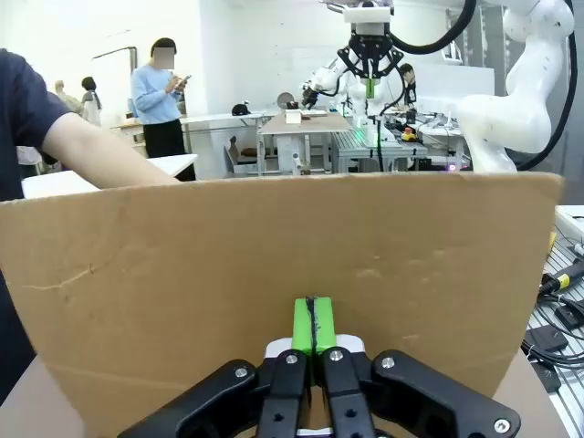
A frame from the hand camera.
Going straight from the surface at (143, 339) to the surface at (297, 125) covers two hundred twenty-two centimetres.
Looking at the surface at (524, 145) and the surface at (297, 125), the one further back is the surface at (297, 125).
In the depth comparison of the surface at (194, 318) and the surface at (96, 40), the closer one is the surface at (194, 318).
